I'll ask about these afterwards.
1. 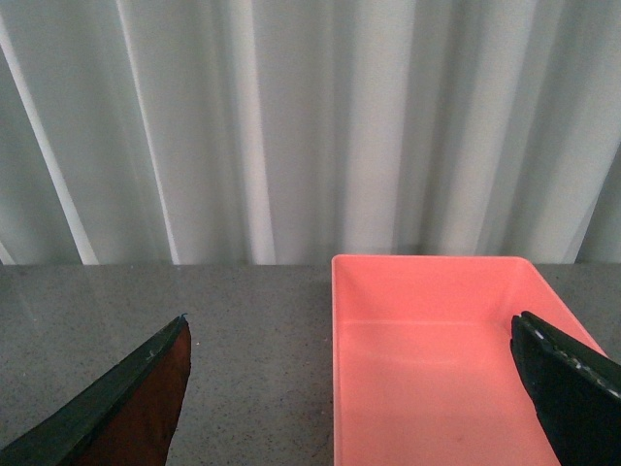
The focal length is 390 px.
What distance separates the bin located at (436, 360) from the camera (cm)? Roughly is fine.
About 47 cm

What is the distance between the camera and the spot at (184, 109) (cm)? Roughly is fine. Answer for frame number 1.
About 56 cm

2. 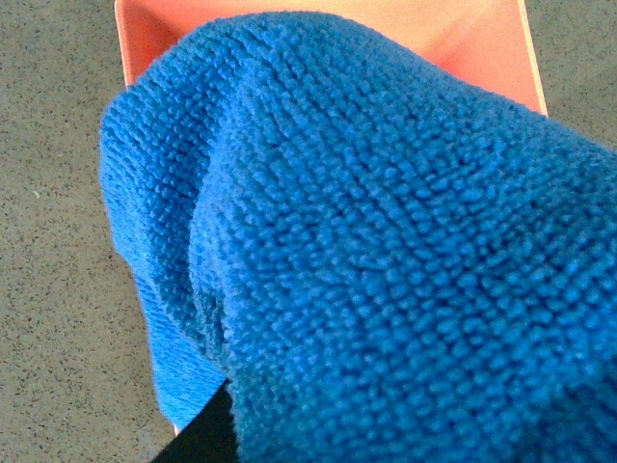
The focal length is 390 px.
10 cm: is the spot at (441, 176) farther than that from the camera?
No

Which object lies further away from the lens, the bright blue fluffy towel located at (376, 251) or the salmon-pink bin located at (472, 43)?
The salmon-pink bin

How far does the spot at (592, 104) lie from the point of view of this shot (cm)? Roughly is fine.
About 37 cm

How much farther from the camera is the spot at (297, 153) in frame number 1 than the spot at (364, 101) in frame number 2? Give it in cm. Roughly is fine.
52 cm

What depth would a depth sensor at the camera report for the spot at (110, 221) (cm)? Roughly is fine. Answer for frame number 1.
About 66 cm

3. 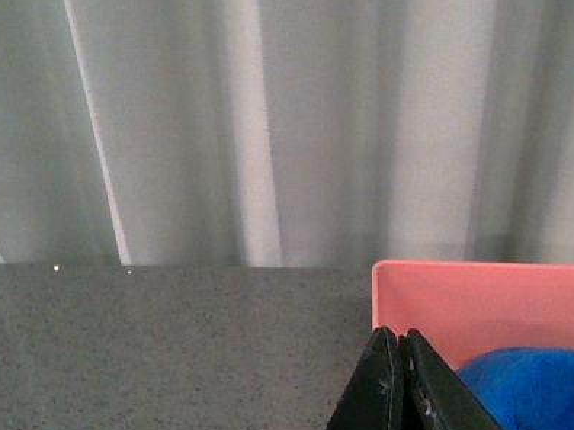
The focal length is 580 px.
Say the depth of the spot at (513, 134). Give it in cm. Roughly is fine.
About 57 cm

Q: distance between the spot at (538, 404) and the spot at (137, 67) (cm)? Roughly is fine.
About 44 cm

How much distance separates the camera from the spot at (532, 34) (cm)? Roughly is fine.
About 52 cm

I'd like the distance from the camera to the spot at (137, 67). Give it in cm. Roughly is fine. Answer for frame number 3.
About 55 cm

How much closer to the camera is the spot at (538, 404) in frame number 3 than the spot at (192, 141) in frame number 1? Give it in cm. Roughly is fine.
23 cm

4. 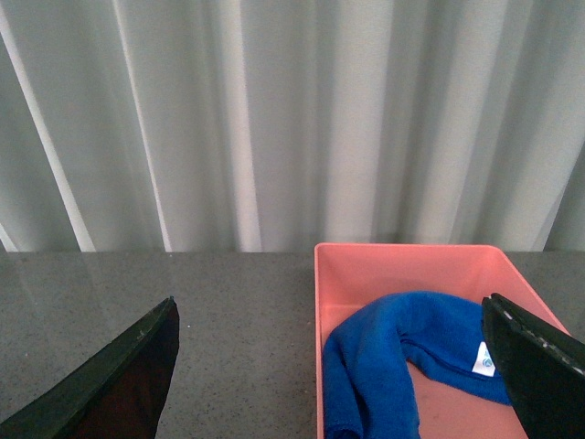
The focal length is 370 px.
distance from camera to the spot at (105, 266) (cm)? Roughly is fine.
About 64 cm

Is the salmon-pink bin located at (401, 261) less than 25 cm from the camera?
No

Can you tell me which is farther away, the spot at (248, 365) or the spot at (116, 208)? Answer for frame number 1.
The spot at (116, 208)

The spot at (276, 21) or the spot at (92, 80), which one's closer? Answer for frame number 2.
The spot at (276, 21)

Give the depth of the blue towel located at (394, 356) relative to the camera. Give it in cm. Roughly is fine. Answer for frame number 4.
About 36 cm

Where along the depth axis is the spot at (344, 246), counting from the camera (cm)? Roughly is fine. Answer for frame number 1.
About 67 cm

